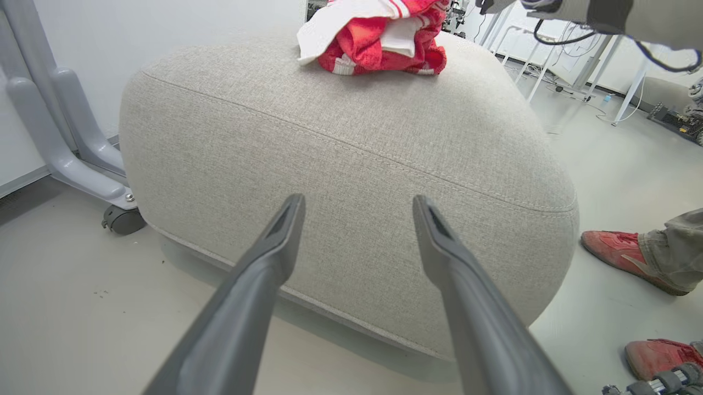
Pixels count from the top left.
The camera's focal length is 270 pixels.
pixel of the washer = No washer in view
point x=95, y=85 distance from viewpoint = 20 inches
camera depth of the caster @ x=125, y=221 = 18 inches
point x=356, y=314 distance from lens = 13 inches
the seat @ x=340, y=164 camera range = 10 inches
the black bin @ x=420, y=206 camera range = No black bin visible
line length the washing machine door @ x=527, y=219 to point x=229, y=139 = Not in view
